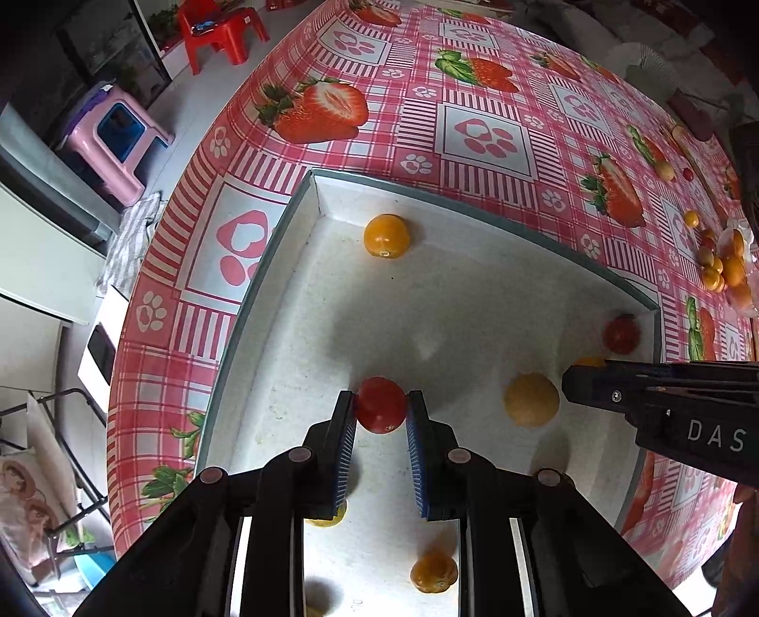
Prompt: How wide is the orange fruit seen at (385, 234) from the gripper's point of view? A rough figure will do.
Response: 22 millimeters

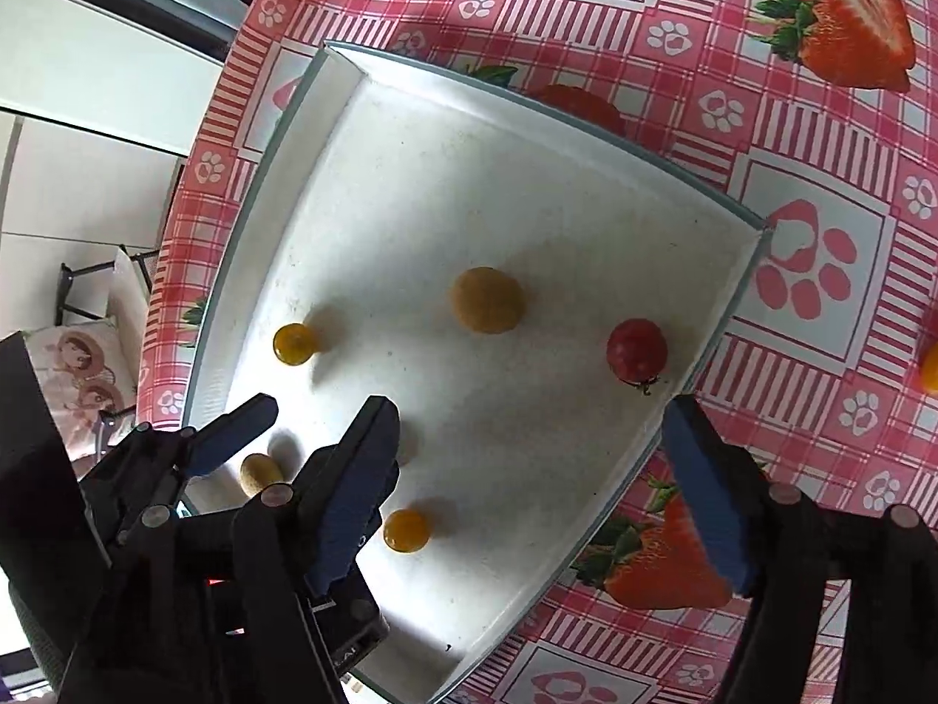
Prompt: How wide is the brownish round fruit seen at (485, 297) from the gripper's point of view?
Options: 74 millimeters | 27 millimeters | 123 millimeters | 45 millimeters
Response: 27 millimeters

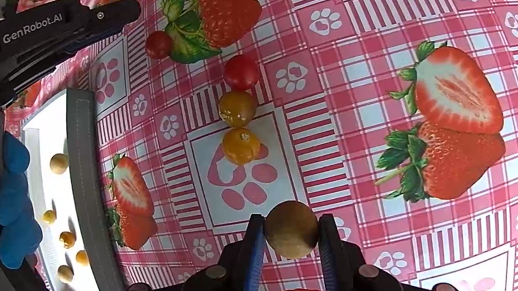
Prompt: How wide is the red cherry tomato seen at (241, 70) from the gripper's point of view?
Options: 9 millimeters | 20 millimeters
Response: 20 millimeters

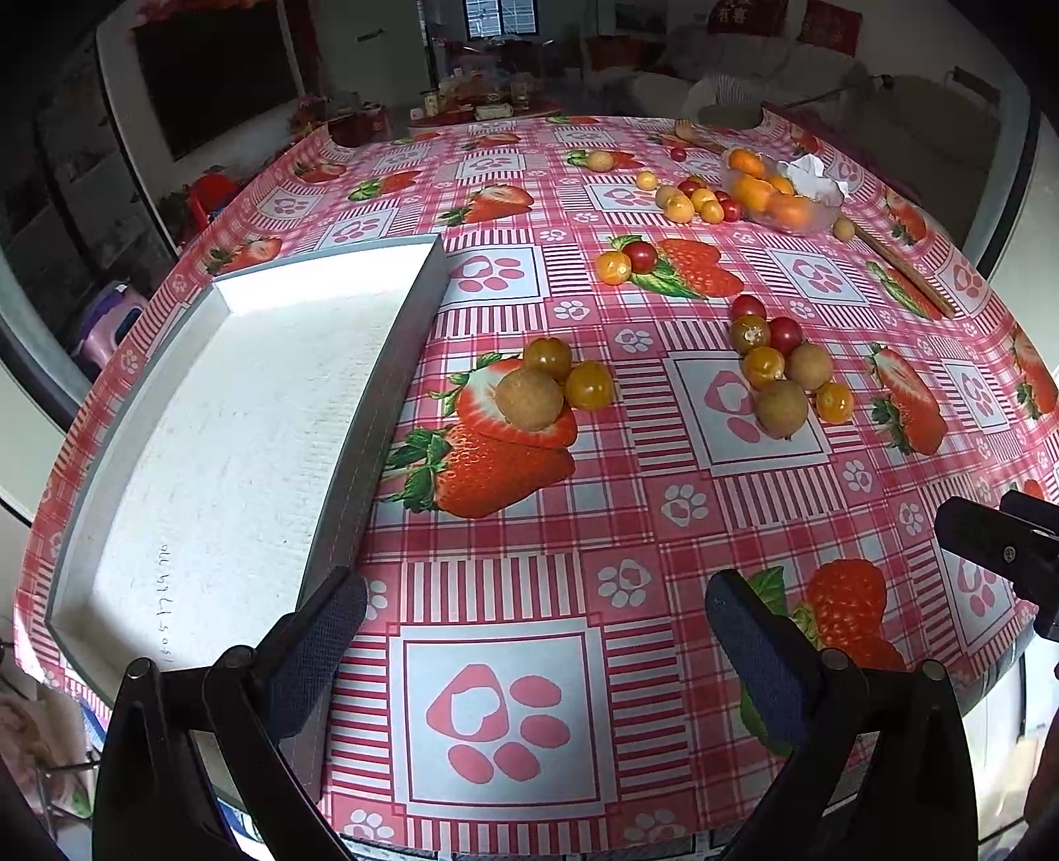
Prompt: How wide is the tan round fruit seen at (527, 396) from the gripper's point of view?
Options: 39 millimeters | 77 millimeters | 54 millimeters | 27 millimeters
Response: 27 millimeters

